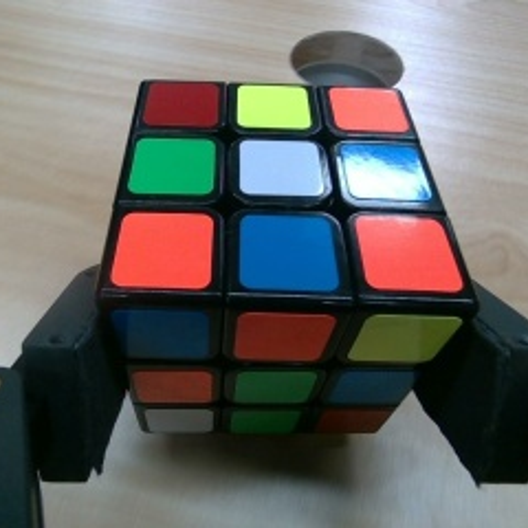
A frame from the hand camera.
width of the cube at (x=284, y=291): 2.0 in
